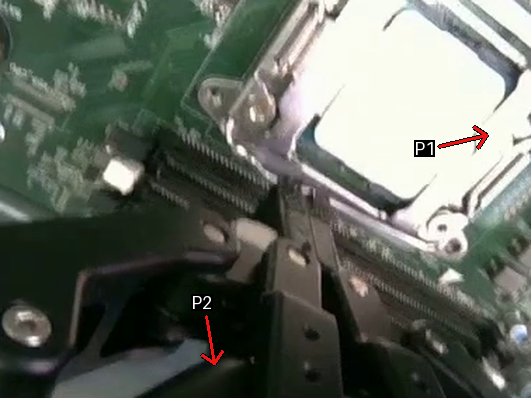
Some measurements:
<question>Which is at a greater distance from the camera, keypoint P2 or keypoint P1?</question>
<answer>keypoint P1</answer>
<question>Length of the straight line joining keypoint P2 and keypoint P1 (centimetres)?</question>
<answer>11.5</answer>
